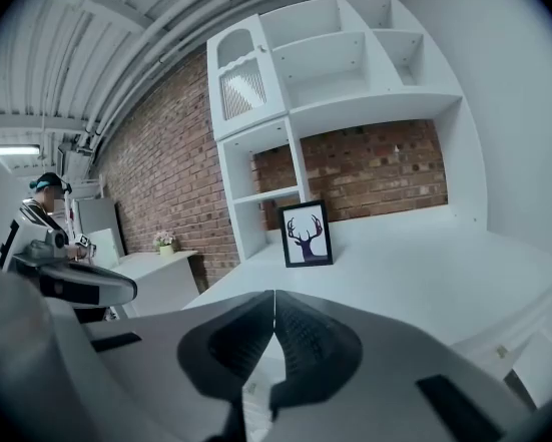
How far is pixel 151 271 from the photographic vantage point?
0.705 meters

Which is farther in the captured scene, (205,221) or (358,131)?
(205,221)

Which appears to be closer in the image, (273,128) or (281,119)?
(281,119)

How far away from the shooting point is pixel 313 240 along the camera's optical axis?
460 mm

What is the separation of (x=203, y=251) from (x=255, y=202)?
62.9 cm

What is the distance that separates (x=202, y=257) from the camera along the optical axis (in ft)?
3.515

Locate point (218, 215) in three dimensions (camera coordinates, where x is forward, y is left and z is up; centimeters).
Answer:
(96.3, 37.7, 3.2)

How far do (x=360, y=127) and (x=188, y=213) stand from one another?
122.9 cm

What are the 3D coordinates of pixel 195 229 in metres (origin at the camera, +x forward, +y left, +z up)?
(1.047, 0.594, -0.061)

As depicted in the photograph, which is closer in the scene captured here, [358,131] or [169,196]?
[358,131]

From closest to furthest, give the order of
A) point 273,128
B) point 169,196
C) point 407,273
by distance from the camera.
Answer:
1. point 407,273
2. point 273,128
3. point 169,196

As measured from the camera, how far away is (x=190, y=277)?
3.190ft

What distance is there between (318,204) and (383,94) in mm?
428

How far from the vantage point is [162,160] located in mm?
1059

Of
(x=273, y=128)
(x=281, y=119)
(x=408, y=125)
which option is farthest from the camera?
(x=408, y=125)

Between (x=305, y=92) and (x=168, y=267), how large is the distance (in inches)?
49.04

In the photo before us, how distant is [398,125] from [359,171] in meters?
0.336

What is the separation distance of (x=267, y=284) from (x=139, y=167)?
173.8cm

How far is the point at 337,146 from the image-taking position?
2.239 ft

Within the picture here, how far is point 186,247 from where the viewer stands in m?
1.110

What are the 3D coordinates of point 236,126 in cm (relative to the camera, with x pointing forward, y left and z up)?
(48.5, 14.3, 34.1)

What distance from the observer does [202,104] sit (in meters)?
0.862

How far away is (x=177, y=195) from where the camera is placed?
3.460ft
